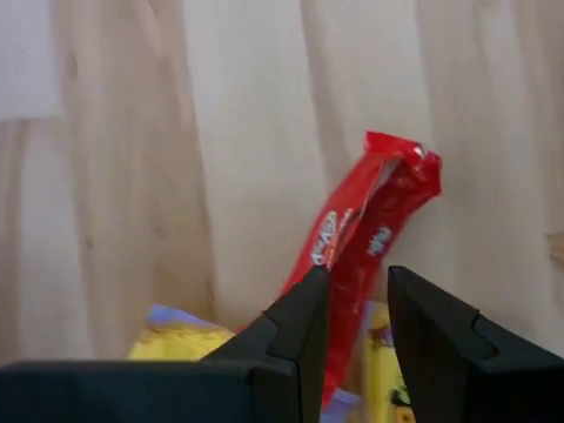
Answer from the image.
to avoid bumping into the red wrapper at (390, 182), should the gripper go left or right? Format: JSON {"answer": "left"}
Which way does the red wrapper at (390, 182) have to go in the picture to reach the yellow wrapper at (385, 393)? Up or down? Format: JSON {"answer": "down"}
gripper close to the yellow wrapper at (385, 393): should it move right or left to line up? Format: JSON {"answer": "right"}
